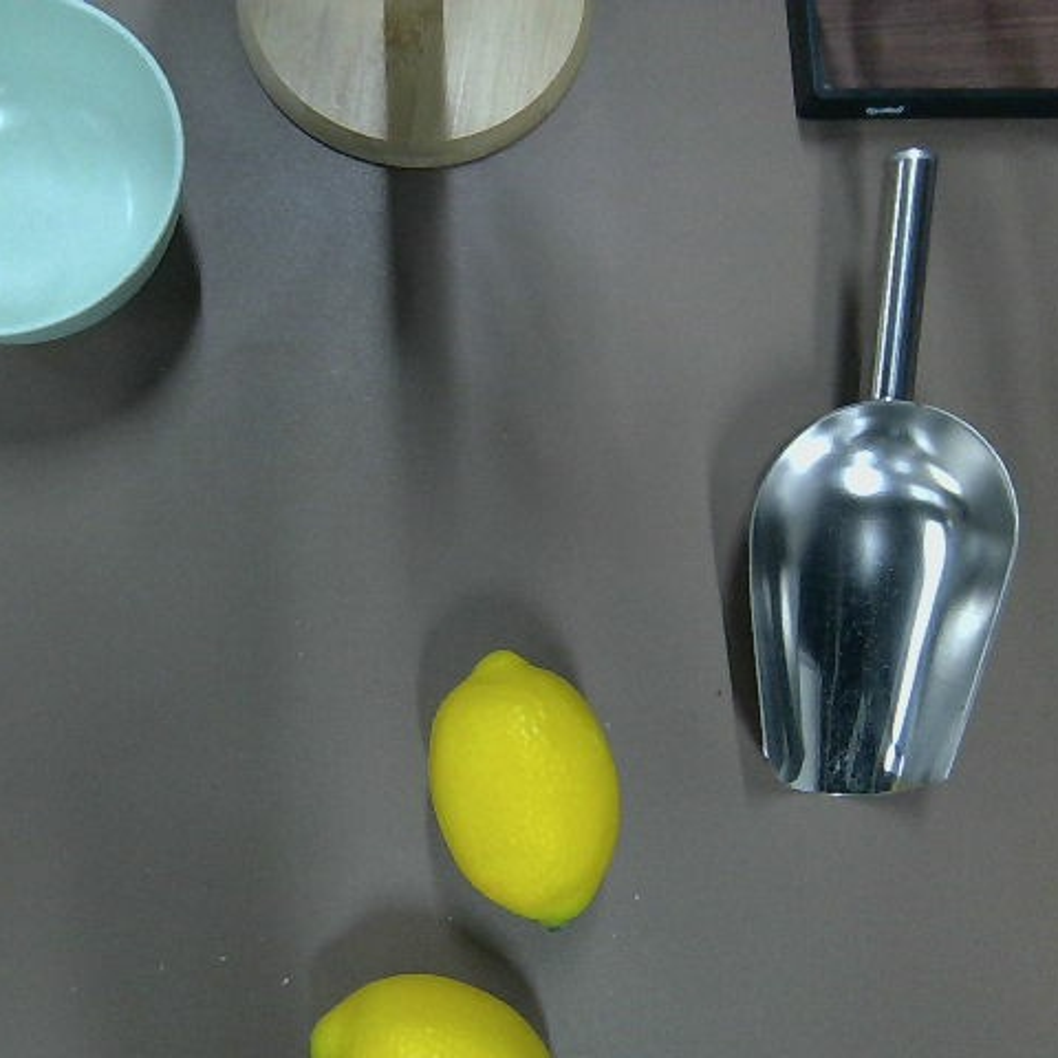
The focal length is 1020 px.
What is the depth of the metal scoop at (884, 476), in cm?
37.0
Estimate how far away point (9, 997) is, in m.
0.37
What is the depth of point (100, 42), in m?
0.38
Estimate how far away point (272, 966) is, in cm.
37.5
